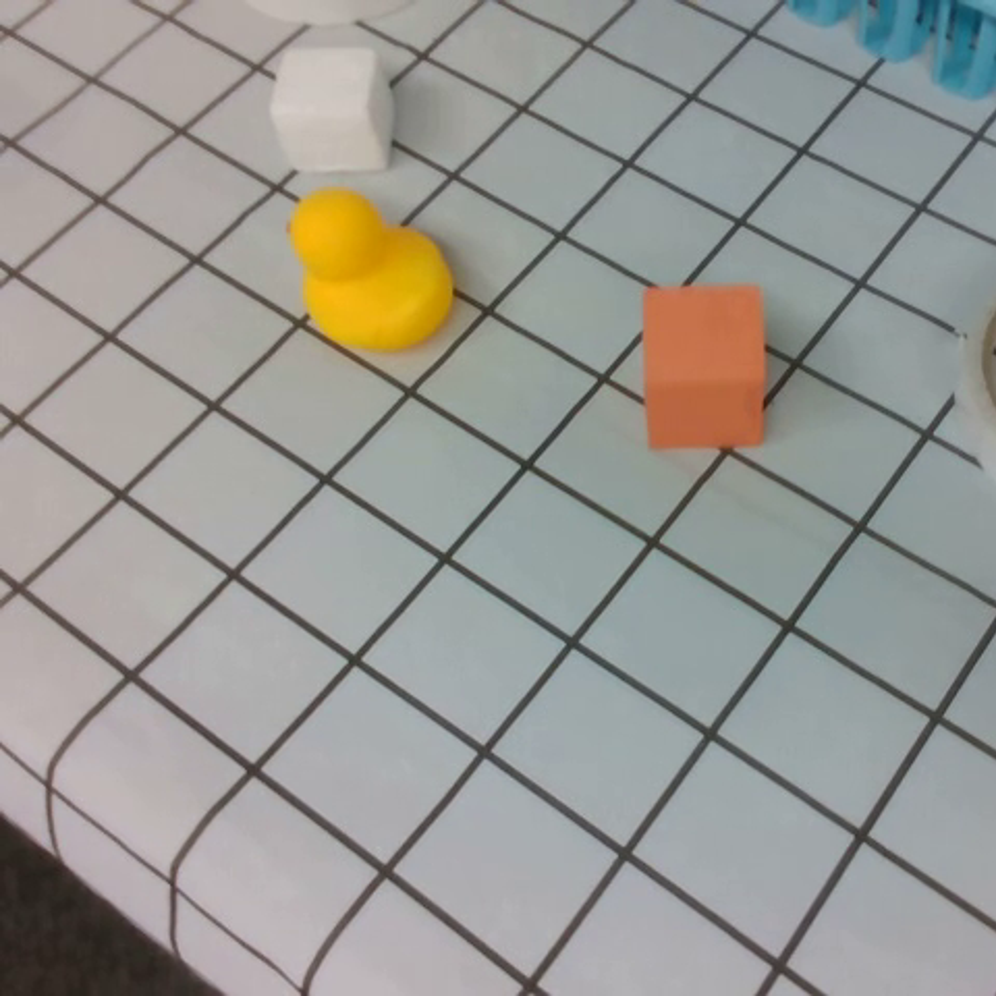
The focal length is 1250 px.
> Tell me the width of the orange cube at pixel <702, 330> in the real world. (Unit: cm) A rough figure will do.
3 centimetres.
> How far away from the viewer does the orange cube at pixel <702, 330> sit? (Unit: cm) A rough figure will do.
37 centimetres.
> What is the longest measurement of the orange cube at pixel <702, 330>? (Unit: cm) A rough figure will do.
5 centimetres.
